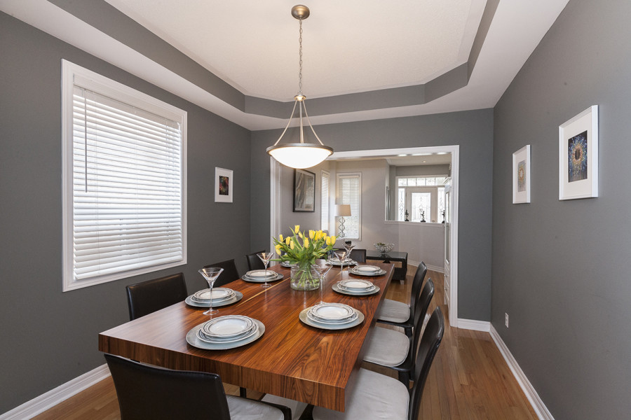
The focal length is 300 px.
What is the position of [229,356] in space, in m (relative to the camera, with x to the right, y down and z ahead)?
(-0.31, 0.54, 1.08)

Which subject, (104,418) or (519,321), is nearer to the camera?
(104,418)

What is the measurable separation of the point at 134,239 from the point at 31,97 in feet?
3.91

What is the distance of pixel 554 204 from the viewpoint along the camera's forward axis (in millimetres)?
1761

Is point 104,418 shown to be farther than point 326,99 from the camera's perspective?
No

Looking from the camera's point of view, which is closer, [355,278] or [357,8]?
[357,8]

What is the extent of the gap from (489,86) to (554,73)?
969mm

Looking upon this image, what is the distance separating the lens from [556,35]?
1.72 m

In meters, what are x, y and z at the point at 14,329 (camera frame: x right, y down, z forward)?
(-1.80, 0.72, 1.77)

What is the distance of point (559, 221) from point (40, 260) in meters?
3.17

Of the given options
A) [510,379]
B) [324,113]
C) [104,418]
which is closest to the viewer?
[104,418]

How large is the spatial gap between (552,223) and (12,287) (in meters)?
3.26

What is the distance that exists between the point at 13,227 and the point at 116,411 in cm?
132

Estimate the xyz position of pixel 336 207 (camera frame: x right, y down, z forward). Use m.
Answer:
(0.50, -0.06, 6.88)

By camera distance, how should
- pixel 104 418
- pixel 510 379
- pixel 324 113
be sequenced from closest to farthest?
pixel 104 418 < pixel 510 379 < pixel 324 113

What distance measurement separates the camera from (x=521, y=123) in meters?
2.33

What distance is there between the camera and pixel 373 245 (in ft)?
23.5

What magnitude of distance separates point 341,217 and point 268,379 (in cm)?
647

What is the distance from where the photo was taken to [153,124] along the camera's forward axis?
8.87ft

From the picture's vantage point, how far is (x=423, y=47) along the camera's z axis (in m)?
2.39

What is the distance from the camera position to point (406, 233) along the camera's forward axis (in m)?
7.08

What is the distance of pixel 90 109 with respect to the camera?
2166 mm

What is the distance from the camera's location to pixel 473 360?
259 centimetres
